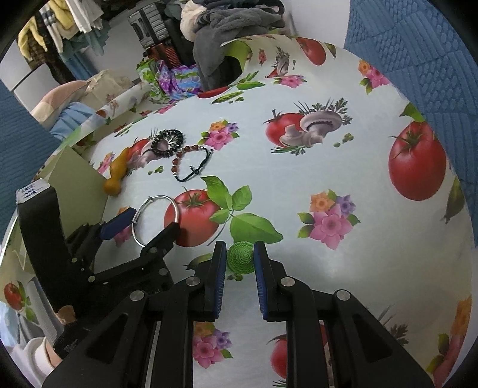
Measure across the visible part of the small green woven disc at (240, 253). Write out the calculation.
Actual span: about 2.3 cm
Edge pixels: (240, 241), (240, 274)
Span in pixels = 274 - 241 = 33 px
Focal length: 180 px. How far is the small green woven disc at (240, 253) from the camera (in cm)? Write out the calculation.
Distance = focal length * actual span / span in pixels = 180 * 2.3 / 33 = 12.5 cm
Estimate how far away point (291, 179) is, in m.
0.187
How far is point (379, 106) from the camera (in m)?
0.129
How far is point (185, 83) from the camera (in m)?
1.043
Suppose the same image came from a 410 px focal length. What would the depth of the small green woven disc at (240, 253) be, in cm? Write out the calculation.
Distance = focal length * actual span / span in pixels = 410 * 2.3 / 33 = 28.6 cm
